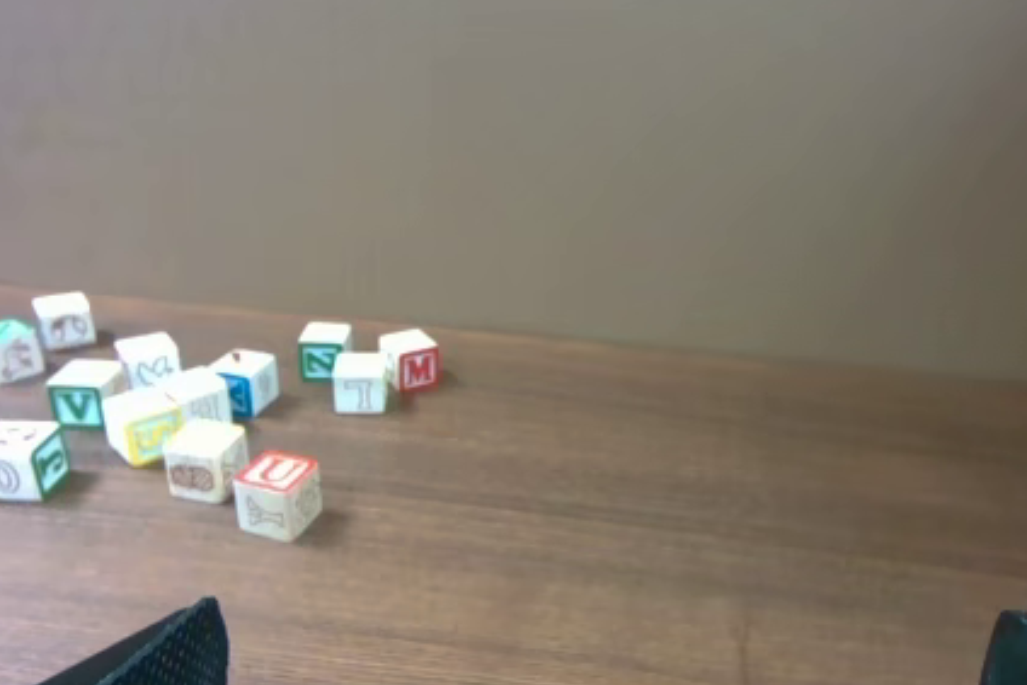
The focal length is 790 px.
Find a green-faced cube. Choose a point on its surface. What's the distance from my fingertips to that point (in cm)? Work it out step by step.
Where the fingertips would meet: pixel (603, 649), depth ≈ 9.5 cm
Green-faced cube: pixel (93, 378), depth ≈ 45.4 cm
Forward = object depth - fingertip depth = 45.4 - 9.5 = 35.9 cm
Right of the fingertips ≈ -29.8 cm
Down from the fingertips ≈ -2.4 cm
Total distance = √(forward² + right² + down²) = √(35.9² + (-29.8)² + (-2.4)²) = 46.7 cm
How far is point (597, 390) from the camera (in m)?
0.562
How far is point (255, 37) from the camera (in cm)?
54.9
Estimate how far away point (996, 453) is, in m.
0.530
